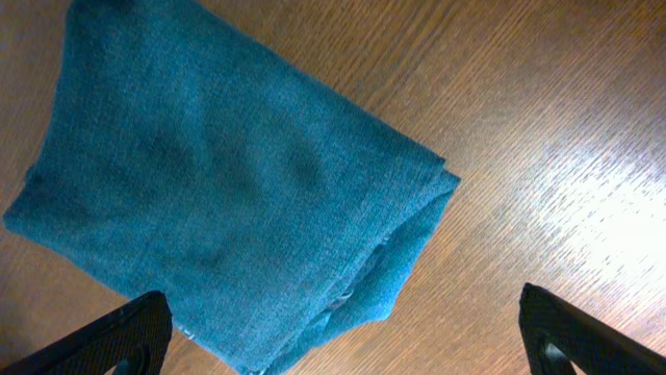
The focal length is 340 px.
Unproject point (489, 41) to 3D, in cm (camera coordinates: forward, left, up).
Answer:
(21.3, -10.1, 9.2)

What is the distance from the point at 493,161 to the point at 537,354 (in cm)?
16.7

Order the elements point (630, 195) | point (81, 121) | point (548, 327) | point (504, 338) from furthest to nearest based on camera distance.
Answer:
1. point (504, 338)
2. point (630, 195)
3. point (81, 121)
4. point (548, 327)

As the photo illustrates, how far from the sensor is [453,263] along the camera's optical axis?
0.244m

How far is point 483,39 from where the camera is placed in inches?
8.38

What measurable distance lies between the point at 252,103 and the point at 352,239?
0.099 meters

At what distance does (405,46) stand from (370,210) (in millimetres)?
110

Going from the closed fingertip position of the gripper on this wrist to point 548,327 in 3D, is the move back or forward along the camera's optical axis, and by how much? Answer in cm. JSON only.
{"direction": "back", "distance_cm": 1.8}

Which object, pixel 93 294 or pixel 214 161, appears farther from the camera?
pixel 93 294

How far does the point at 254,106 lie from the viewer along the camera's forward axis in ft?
0.639

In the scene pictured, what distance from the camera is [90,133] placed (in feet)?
0.647

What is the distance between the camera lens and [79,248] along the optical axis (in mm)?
210

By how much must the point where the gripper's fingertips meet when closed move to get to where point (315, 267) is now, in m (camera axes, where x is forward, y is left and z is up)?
(0.113, 0.009, -0.015)

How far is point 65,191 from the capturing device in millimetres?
205

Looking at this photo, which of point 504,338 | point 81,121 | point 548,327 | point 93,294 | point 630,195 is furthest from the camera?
point 93,294

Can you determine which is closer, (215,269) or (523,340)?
(523,340)

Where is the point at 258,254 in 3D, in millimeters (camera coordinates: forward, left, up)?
(208, 44, -42)

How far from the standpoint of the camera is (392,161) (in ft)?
0.648

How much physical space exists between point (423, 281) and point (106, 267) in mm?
216

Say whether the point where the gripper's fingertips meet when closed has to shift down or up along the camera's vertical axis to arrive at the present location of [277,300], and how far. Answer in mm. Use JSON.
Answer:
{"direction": "down", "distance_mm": 37}

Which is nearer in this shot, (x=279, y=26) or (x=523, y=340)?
(x=523, y=340)

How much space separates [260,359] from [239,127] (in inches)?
6.02

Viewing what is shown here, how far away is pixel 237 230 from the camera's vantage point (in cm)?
20.6

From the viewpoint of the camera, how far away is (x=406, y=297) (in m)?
0.254

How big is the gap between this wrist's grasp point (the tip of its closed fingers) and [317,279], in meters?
0.117

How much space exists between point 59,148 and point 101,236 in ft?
0.192

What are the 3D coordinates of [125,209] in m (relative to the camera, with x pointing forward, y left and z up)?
(0.206, 0.126, -0.015)
